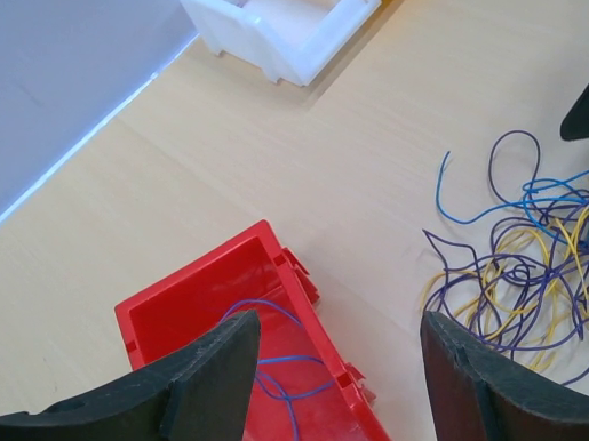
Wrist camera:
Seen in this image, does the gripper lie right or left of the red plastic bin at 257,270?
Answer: Right
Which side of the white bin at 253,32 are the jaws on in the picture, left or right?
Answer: Right
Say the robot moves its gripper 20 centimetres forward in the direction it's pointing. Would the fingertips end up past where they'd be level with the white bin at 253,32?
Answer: No
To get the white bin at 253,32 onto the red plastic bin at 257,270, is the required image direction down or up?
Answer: Down
